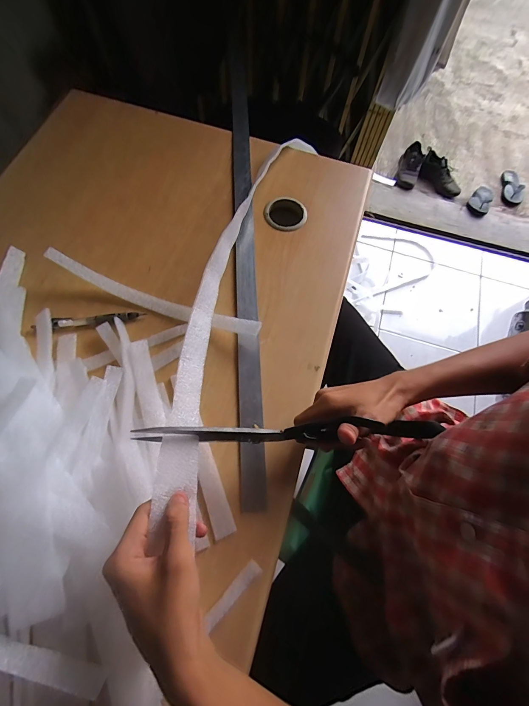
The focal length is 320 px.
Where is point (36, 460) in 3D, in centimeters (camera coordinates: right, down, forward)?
(-21.4, 10.0, 30.1)

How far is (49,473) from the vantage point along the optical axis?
0.30m

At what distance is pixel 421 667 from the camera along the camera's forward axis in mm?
310

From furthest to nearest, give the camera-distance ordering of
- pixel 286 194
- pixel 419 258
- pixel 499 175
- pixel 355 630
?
pixel 499 175 > pixel 419 258 > pixel 286 194 > pixel 355 630

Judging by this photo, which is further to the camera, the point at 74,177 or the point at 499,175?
the point at 499,175

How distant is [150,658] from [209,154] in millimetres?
637

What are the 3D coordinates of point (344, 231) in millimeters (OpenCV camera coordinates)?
(125, -190, 503)

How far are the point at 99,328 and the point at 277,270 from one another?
25.9cm

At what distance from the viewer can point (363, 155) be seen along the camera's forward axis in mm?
1180

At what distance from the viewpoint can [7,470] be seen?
28.9cm

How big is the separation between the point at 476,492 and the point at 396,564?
14.5 cm

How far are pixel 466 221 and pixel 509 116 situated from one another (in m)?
1.19

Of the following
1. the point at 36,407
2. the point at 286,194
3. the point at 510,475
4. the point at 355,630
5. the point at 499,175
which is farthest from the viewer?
the point at 499,175

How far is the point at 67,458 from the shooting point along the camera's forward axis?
0.31 metres

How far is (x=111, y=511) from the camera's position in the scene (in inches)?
12.03

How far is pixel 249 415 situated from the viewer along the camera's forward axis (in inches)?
15.56

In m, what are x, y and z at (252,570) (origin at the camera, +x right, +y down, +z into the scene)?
(-0.013, 0.231, 0.341)

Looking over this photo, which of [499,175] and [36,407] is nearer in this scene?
[36,407]

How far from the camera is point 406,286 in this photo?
1.36 metres

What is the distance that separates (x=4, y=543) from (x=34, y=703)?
0.462ft

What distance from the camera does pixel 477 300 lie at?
1359 mm

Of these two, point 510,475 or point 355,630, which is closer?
point 510,475

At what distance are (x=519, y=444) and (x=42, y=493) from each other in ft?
1.29
